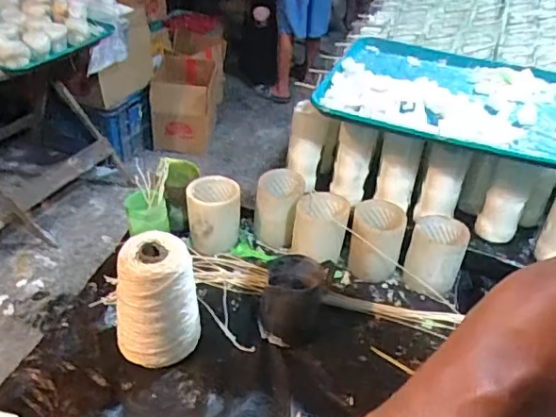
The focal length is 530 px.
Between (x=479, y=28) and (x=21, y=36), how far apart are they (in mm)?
1383

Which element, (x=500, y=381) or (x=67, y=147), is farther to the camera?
(x=67, y=147)

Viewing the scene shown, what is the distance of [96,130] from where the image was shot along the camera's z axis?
2443mm

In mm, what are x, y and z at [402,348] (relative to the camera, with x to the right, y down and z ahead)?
(192, 215, 822)

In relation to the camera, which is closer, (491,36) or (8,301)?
(491,36)

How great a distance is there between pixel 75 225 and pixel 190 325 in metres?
1.69

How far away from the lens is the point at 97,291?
35.22 inches

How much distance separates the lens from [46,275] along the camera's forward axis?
2.04 meters

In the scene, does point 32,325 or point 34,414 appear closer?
point 34,414

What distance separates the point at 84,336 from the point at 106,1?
2.28 m

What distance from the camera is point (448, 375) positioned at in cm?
29.0

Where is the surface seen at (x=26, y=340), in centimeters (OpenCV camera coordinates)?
(-83.1, 43.5, 176.9)

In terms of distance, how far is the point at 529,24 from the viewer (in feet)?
4.40

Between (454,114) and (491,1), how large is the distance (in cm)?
84.1

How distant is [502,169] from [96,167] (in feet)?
6.65

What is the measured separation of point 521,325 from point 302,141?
0.72 meters

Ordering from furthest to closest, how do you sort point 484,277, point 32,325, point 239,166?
point 239,166 > point 32,325 > point 484,277

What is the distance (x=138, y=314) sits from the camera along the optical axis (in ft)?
2.40

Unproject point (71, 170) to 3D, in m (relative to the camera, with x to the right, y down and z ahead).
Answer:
(-0.948, -0.175, 2.450)

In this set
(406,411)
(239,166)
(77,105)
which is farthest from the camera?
(239,166)

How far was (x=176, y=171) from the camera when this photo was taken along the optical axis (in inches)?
40.18

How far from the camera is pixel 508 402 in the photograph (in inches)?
10.89

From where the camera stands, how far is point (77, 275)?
2.09 meters
